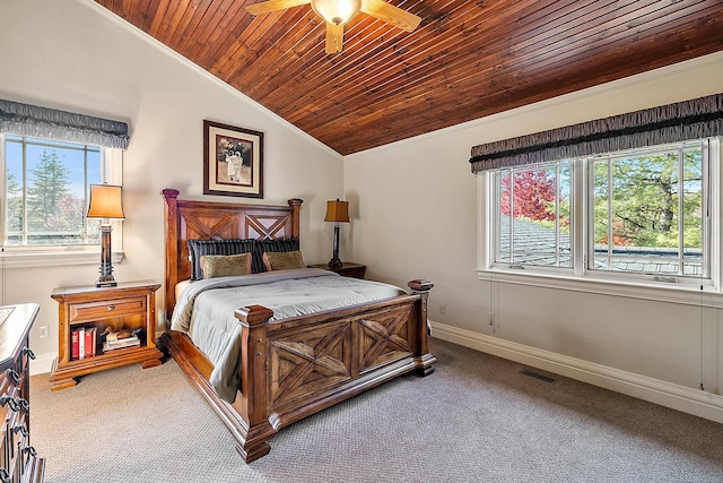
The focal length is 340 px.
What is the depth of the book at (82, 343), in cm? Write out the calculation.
Endpoints: (82, 327), (81, 359)
Actual size ~ 26.9 cm
Size in the image = sqrt((82 - 81)**2 + (359 - 327)**2) = 32 px
Distance = focal length * actual size / size in the image = 340 * 26.9 / 32 = 285.8 cm
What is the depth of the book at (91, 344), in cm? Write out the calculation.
Endpoints: (91, 327), (90, 357)
Actual size ~ 25.6 cm
Size in the image = sqrt((91 - 90)**2 + (357 - 327)**2) = 30 px
Distance = focal length * actual size / size in the image = 340 * 25.6 / 30 = 290.1 cm
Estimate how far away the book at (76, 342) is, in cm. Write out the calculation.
Endpoints: (75, 329), (75, 360)
Actual size ~ 25.8 cm
Size in the image = 360 - 329 = 31 px
Distance = focal length * actual size / size in the image = 340 * 25.8 / 31 = 283.0 cm
